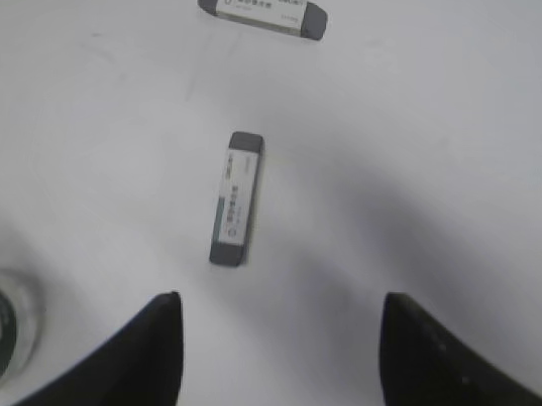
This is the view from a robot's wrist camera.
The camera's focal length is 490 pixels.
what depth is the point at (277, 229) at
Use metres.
0.237

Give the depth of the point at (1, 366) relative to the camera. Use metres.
0.209

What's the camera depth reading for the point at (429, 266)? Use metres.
0.233

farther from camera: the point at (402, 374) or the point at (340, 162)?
point at (340, 162)

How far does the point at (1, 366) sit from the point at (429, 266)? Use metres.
0.192

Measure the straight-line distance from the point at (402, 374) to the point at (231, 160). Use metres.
0.152

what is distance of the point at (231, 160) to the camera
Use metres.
0.236

